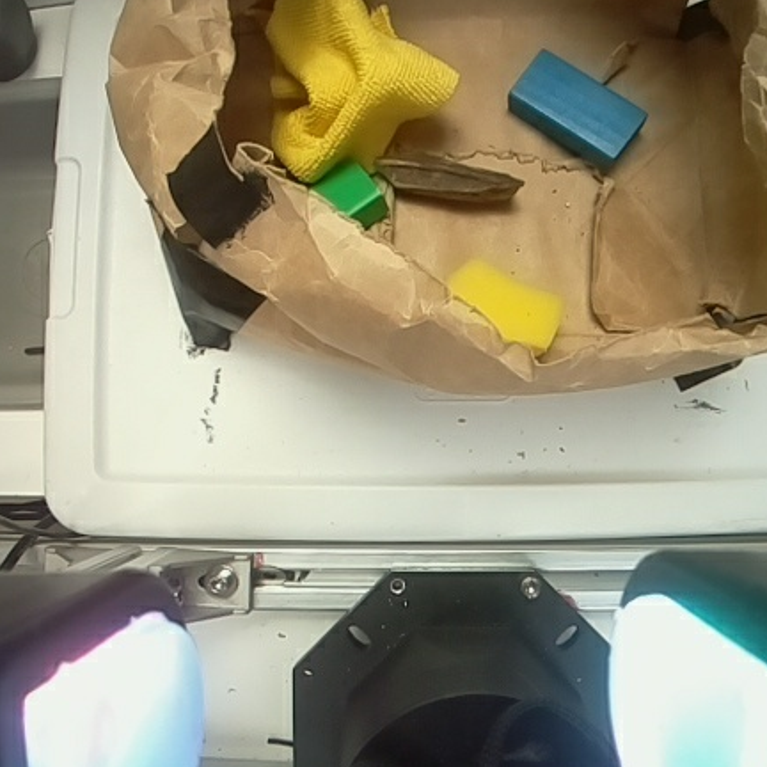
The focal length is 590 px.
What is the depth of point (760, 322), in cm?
16.9
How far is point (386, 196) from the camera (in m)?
0.279
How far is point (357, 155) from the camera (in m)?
0.268
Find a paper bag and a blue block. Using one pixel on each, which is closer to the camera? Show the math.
Paper bag: pixel (373, 293), depth ≈ 16.4 cm
Blue block: pixel (574, 109), depth ≈ 27.1 cm
Comparison: 16.4 < 27.1
Closer: paper bag
